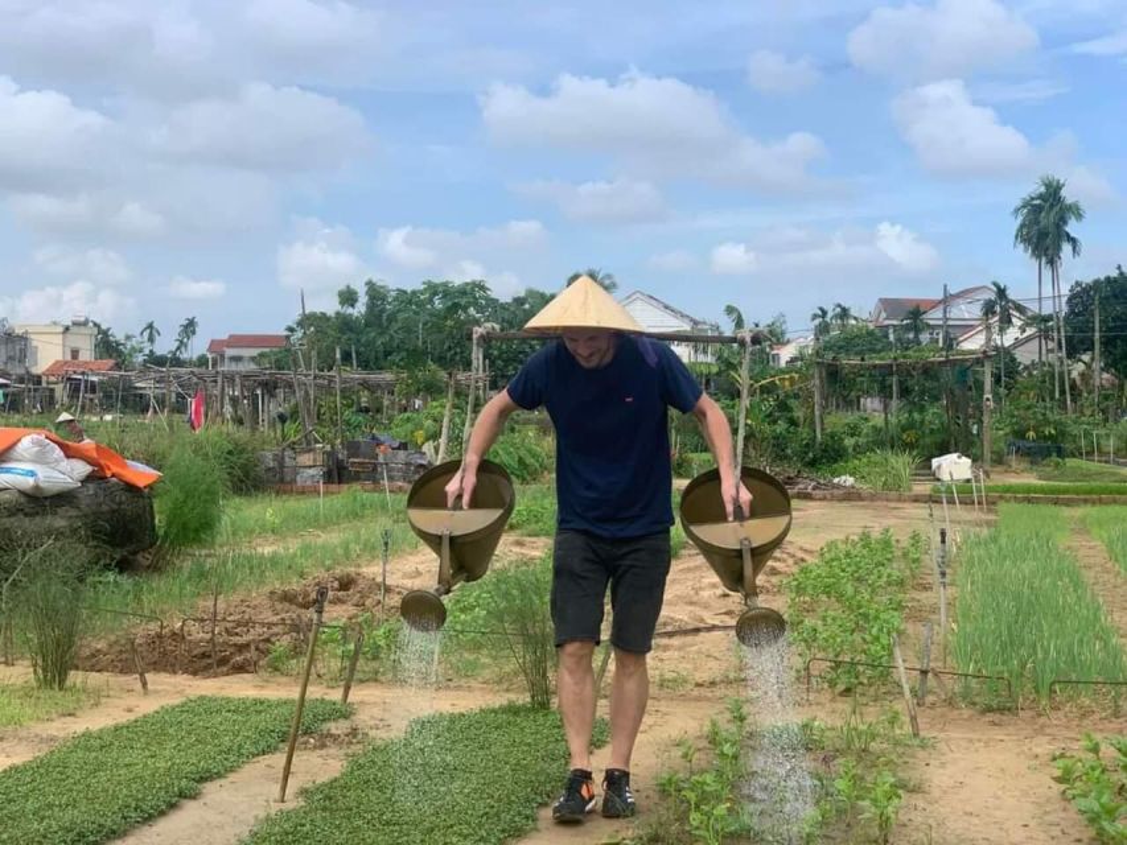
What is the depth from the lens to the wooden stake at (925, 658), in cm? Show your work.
Opposite edges: (931, 622), (919, 704)
Physical size across the line of sight: about 32.6 cm
Size in pixels = sqrt((931 - 919)^2 + (704 - 622)^2) = 83 px
Focal length: about 1190 px
Distance = focal length * physical size / size in pixels = 1190 * 32.6 / 83 = 467.4 cm
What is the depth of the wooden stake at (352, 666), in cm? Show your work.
Opposite edges: (361, 628), (343, 704)
Physical size across the line of sight: about 28.7 cm
Size in pixels = sqrt((361 - 343)^2 + (704 - 628)^2) = 78 px
Distance = focal length * physical size / size in pixels = 1190 * 28.7 / 78 = 437.9 cm
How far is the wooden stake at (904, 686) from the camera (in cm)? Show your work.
Opposite edges: (893, 637), (918, 737)
Physical size across the line of sight: about 35.8 cm
Size in pixels = sqrt((918 - 893)^2 + (737 - 637)^2) = 103 px
Distance = focal length * physical size / size in pixels = 1190 * 35.8 / 103 = 413.6 cm
